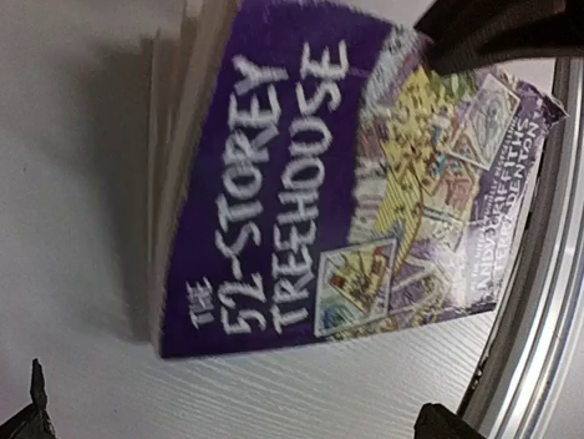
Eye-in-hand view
<question>Give the depth of the surface at (422,99) relative to the camera.</question>
<answer>That's 14.7cm.</answer>
<question>Please determine how far apart the surface at (188,217) and the surface at (514,274) are.</question>
<answer>~25.1cm</answer>
<question>I want to know how far the surface at (9,170) is from the camera.</question>
<answer>Depth: 13.8cm.</answer>
<question>I want the depth gap: how far behind the surface at (412,92) is the surface at (359,292)?</question>
<answer>The surface at (359,292) is farther by 2.8cm.</answer>
<question>Which is the more distant of the surface at (514,274) and the surface at (10,18)?</question>
<answer>I'd go with the surface at (514,274).</answer>
<question>How far away from the viewer does the surface at (188,217) sit?</question>
<answer>The depth is 12.3cm.</answer>
<question>Find the real distance, not the image one, between the surface at (9,170) and the surface at (10,18).</question>
<answer>Around 6.7cm, point to point.</answer>
